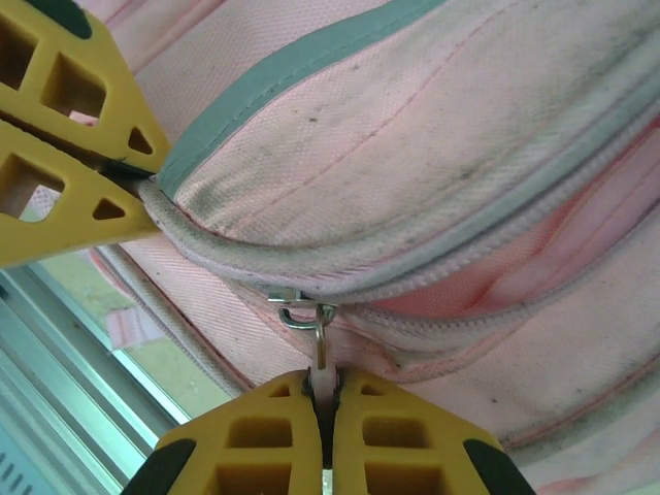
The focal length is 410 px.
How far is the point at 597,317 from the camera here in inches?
3.59

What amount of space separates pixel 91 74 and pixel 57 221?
0.030 metres

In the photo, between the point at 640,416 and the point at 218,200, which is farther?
the point at 640,416

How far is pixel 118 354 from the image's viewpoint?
10.97 inches

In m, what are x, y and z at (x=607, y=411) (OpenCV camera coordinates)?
(0.066, 0.040, 0.095)

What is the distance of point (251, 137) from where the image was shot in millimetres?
74

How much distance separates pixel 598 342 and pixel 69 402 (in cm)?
32.8

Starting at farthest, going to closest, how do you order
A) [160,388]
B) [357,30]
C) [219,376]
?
[160,388] → [219,376] → [357,30]

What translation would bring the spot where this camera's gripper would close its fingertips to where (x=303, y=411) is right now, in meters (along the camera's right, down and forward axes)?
(-0.005, -0.004, -0.022)

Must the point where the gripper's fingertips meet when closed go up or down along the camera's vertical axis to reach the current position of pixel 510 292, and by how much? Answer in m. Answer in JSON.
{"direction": "up", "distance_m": 0.024}

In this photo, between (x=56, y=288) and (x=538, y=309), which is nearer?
(x=538, y=309)

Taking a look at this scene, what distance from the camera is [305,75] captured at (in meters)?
0.077

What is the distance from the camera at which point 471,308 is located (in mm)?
87

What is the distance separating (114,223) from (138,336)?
0.216 m

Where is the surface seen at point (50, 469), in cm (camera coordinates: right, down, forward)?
(-20.0, 16.2, 29.1)

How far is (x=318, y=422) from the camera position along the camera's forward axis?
7.0 cm

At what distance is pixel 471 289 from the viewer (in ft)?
0.282

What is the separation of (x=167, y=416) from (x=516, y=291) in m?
0.255

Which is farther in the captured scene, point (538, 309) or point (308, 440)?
point (538, 309)

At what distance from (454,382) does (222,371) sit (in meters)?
0.061

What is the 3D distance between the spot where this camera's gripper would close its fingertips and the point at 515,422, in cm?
4.4

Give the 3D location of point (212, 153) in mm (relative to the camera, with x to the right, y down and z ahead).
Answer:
(-21, -17, 76)

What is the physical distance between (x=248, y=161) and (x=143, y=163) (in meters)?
0.030

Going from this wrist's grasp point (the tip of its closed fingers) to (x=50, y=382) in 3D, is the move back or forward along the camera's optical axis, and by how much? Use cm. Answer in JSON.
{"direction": "forward", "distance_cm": 20.0}

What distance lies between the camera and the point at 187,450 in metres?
0.060

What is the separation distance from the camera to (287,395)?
7.9 cm

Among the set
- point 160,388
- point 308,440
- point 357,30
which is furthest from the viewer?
point 160,388
